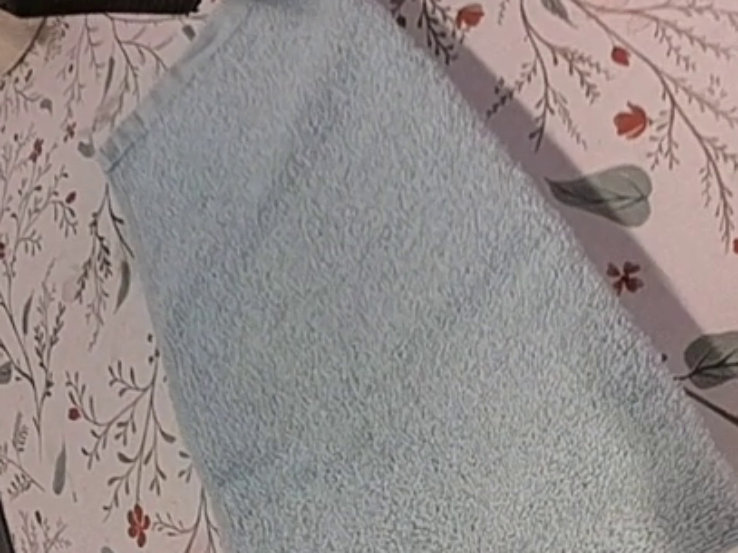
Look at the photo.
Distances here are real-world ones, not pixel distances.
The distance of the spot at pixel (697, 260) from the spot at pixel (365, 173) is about 112 millimeters.
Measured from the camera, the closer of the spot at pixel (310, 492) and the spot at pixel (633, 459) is the spot at pixel (633, 459).
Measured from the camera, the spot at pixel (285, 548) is 187 millimeters away.
